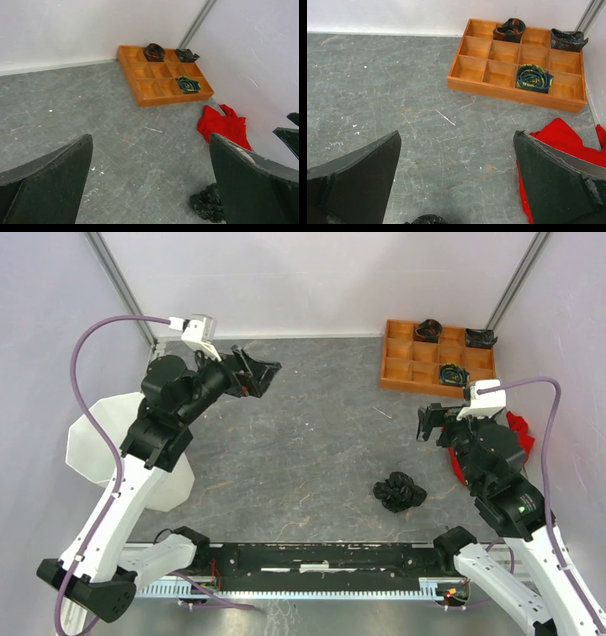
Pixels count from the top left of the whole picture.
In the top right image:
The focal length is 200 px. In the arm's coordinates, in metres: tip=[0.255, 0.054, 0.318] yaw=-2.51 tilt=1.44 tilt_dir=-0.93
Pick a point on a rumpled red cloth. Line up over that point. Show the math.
Rumpled red cloth: at (570, 140)
Where the gripper would land: (462, 200)
Gap right in the picture ~ 0.245 m
Gap up in the picture ~ 0.121 m
Picture right, in the arm's axes = (cos(yaw), sin(yaw)) = (cos(-2.51), sin(-2.51)) = (-0.807, -0.590)
Picture up, in the arm's axes = (-sin(yaw), cos(yaw)) = (0.590, -0.807)
Move = gap right * picture right + gap up * picture up = 0.245 * (-0.807, -0.590) + 0.121 * (0.590, -0.807) = (-0.126, -0.242) m
New position = tip + move = (0.255, 0.054) + (-0.126, -0.242) = (0.129, -0.188) m
Length of the move = sqrt((-0.126)**2 + (-0.242)**2) = 0.273 m
Lined up already (within 0.02 m)? 0.273 >= 0.02, so no
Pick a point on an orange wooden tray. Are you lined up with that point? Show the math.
Orange wooden tray: at (514, 95)
Where the gripper would land: (462, 200)
Gap right in the picture ~ 0.136 m
Gap up in the picture ~ 0.243 m
Picture right, in the arm's axes = (cos(yaw), sin(yaw)) = (cos(-2.51), sin(-2.51)) = (-0.807, -0.590)
Picture up, in the arm's axes = (-sin(yaw), cos(yaw)) = (0.590, -0.807)
Move = gap right * picture right + gap up * picture up = 0.136 * (-0.807, -0.590) + 0.243 * (0.590, -0.807) = (0.034, -0.276) m
New position = tip + move = (0.255, 0.054) + (0.034, -0.276) = (0.289, -0.222) m
Length of the move = sqrt(0.034**2 + (-0.276)**2) = 0.278 m
Lined up (within 0.02 m)? 0.278 >= 0.02, so no
